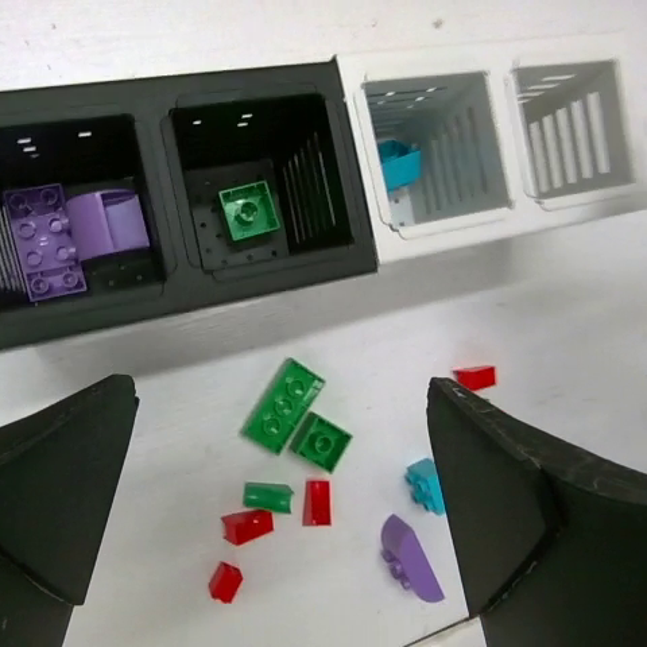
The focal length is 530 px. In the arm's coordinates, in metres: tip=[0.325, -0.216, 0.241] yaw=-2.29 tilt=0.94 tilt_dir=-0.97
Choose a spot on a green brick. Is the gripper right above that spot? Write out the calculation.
Green brick: at (287, 398)
Going straight down, the gripper lands at: (184, 357)
Error right in the picture: about 0.072 m
Error up in the picture: about -0.029 m
Picture right, in the arm's axes = (cos(yaw), sin(yaw)) = (cos(-2.29), sin(-2.29)) = (-0.659, -0.752)
Picture up, in the arm's axes = (-sin(yaw), cos(yaw)) = (0.752, -0.659)
Move = error right * picture right + error up * picture up = 0.072 * (-0.659, -0.752) + (-0.029) * (0.752, -0.659) = (-0.069, -0.035) m
Goal = tip + move = (0.325, -0.216) + (-0.069, -0.035) = (0.256, -0.251) m
Length of the move = sqrt((-0.069)^2 + (-0.035)^2) = 0.077 m
Lined up (within 0.02 m)? 0.077 >= 0.02, so no
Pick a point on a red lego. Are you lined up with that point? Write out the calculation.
Red lego: at (317, 491)
Going straight down, the gripper lands at: (184, 357)
Error right in the picture: about 0.095 m
Error up in the picture: about -0.098 m
Picture right, in the arm's axes = (cos(yaw), sin(yaw)) = (cos(-2.29), sin(-2.29)) = (-0.659, -0.752)
Picture up, in the arm's axes = (-sin(yaw), cos(yaw)) = (0.752, -0.659)
Move = error right * picture right + error up * picture up = 0.095 * (-0.659, -0.752) + (-0.098) * (0.752, -0.659) = (-0.136, -0.007) m
Goal = tip + move = (0.325, -0.216) + (-0.136, -0.007) = (0.189, -0.223) m
Length of the move = sqrt((-0.136)^2 + (-0.007)^2) = 0.136 m
Lined up (within 0.02 m)? 0.136 >= 0.02, so no
